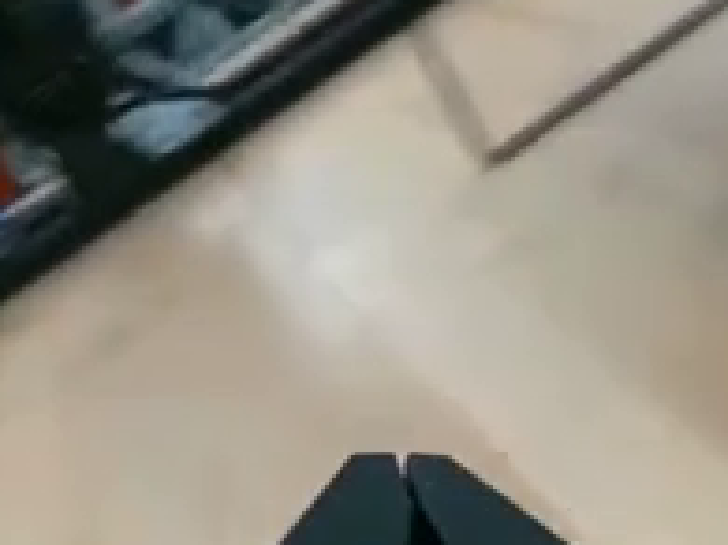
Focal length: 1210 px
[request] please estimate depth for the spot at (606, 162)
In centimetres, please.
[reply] Depth: 51.0 cm.
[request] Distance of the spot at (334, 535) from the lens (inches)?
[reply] 3.4 in from the camera.
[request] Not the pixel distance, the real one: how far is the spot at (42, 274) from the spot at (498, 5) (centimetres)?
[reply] Around 33.2 cm.
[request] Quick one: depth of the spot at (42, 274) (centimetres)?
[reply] About 76.7 cm.
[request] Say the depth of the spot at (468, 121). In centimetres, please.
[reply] It's roughly 61.2 cm from the lens.
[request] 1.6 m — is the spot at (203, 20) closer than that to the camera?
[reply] no
